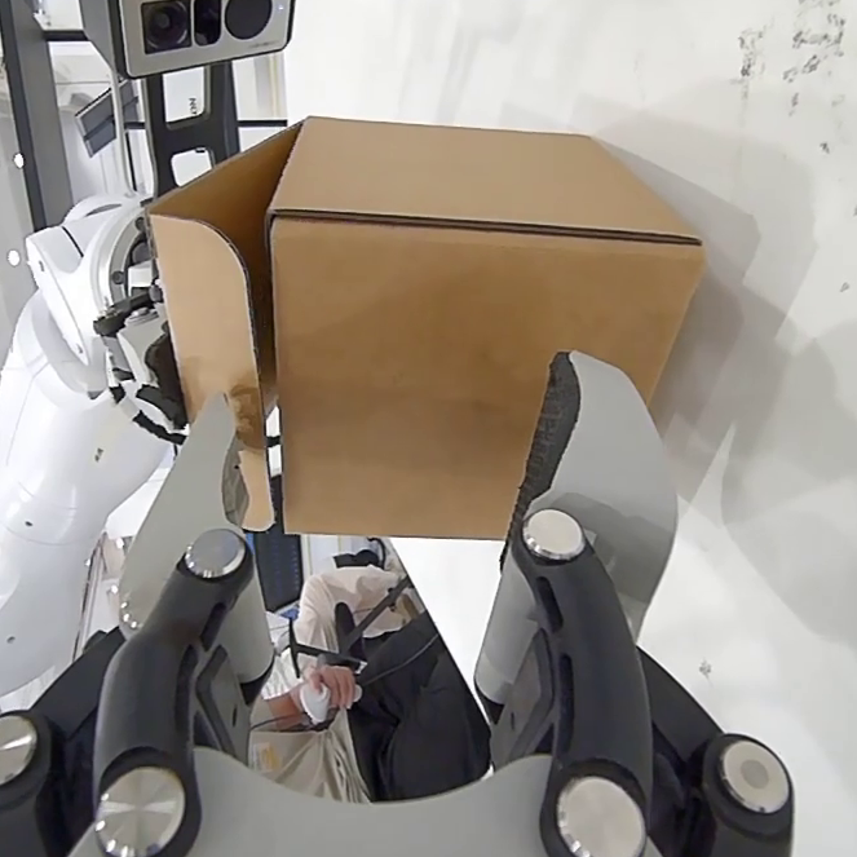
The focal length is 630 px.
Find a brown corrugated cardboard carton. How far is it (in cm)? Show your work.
Position in the image: (397, 283)
Opposite edges: (170, 321), (675, 336)
Apparent size = √((675 - 170)² + (336 - 321)²) = 505 px
Physical size ≈ 10.3 cm
Depth = focal length · physical size / apparent size = 630 · 10.3 / 505 = 12.8 cm
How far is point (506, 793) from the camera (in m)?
0.061
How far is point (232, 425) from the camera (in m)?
0.118
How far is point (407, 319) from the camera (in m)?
0.121
